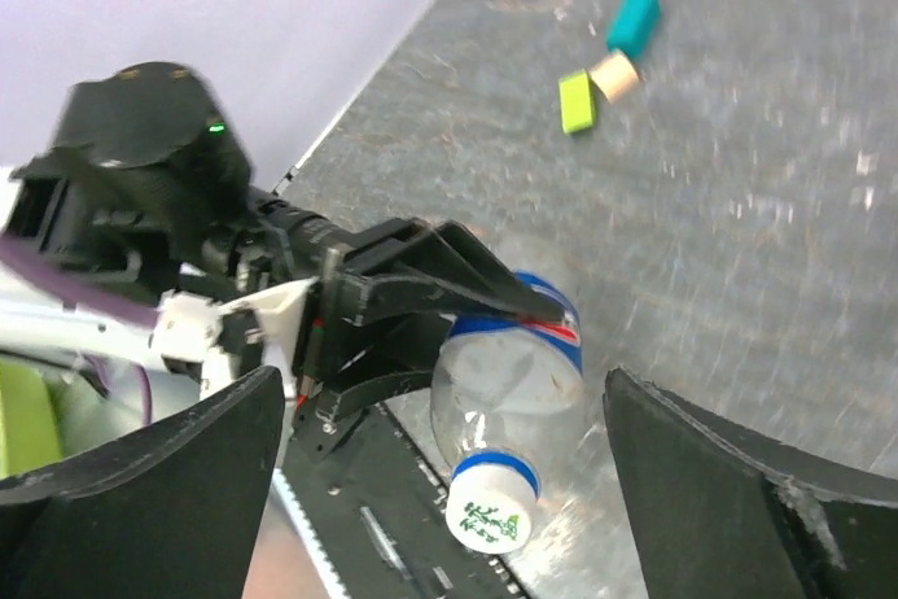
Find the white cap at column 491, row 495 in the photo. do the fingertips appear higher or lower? higher
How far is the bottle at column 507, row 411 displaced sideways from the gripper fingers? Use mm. right 24
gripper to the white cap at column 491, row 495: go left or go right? right
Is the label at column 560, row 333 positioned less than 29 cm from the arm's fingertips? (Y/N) Y
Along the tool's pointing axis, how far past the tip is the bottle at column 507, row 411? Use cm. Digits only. 2.8
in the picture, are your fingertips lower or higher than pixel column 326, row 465 higher
